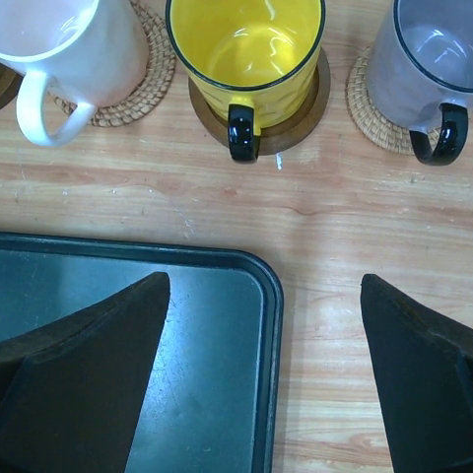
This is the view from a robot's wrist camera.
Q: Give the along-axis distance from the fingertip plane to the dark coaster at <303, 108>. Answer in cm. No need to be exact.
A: 18 cm.
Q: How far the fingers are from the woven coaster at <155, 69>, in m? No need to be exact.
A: 0.23 m.
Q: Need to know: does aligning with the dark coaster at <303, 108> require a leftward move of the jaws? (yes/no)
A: No.
